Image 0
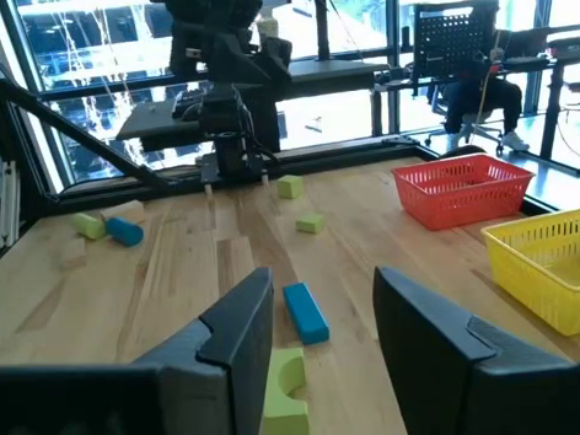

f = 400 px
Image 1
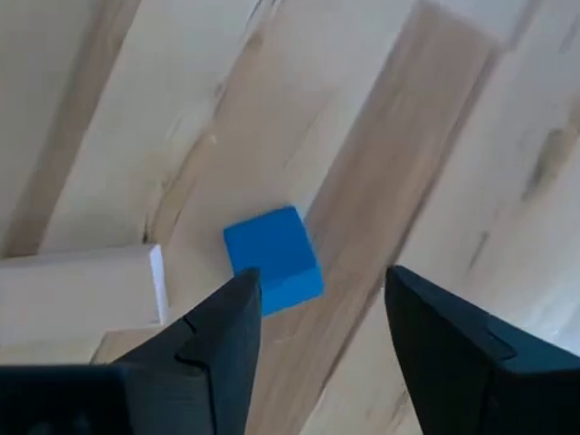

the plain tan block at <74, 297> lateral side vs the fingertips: left
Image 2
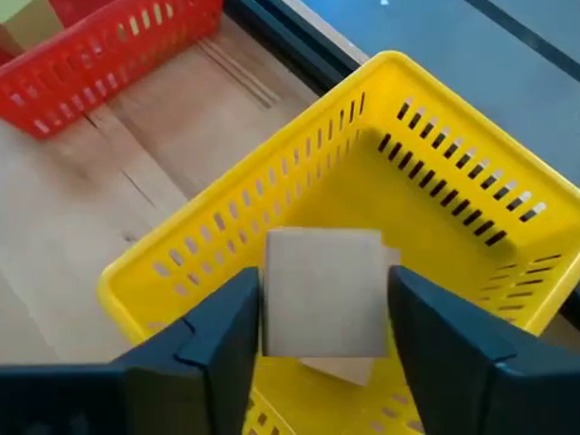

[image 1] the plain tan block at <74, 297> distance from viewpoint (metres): 0.158
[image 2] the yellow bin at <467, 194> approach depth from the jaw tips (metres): 0.081
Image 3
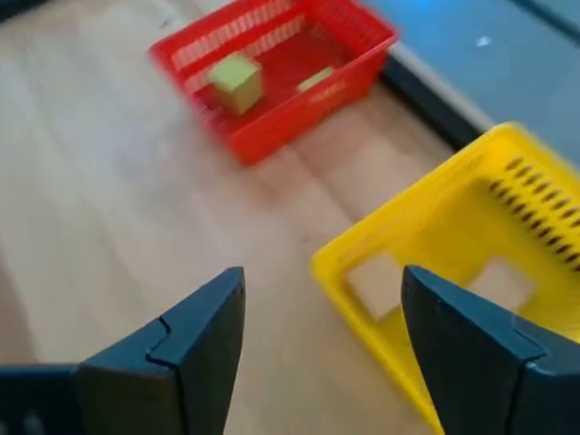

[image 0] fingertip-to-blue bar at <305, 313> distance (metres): 0.262
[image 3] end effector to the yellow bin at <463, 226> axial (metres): 0.158
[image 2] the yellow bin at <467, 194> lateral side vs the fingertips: right
